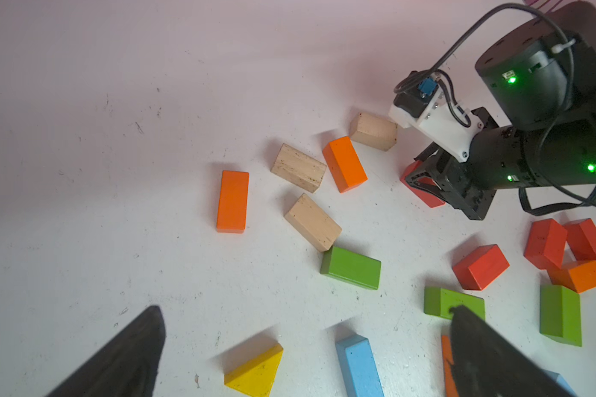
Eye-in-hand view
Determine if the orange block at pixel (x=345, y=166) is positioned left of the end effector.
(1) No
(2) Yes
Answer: 1
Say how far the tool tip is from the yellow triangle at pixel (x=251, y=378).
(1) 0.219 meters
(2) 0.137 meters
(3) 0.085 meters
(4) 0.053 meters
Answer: 1
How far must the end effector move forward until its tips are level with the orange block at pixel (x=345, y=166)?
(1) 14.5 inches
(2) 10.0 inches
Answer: 2
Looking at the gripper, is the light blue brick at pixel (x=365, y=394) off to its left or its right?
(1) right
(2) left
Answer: 1
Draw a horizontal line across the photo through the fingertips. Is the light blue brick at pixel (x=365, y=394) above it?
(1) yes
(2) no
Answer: 2
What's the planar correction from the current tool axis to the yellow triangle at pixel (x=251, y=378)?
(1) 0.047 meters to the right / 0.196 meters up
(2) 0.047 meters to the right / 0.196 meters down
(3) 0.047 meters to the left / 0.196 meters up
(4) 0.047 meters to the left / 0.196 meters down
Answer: 4
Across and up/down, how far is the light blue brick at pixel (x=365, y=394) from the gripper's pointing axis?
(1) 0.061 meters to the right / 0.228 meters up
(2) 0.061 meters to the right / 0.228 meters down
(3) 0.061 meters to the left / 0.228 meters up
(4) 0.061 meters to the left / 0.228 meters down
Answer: 2
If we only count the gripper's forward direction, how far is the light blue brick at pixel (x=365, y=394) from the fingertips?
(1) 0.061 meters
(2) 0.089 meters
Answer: 2
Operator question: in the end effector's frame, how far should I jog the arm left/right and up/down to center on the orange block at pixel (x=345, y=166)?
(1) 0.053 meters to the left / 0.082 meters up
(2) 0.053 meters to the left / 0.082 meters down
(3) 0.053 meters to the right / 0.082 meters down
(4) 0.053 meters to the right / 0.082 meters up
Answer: 3
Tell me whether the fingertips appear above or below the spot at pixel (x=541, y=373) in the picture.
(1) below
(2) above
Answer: 2
